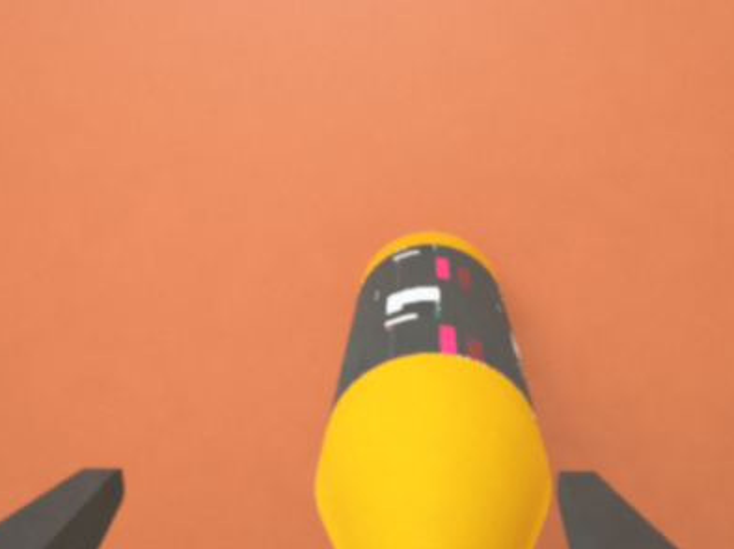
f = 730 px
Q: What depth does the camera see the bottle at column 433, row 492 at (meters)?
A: Depth: 0.136 m.
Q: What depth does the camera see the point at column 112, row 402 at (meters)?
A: Depth: 0.300 m.
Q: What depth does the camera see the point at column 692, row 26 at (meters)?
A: Depth: 0.236 m.
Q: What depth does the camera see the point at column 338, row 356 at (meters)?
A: Depth: 0.286 m.
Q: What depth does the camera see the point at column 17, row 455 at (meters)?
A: Depth: 0.312 m.
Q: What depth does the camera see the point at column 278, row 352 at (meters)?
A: Depth: 0.288 m.
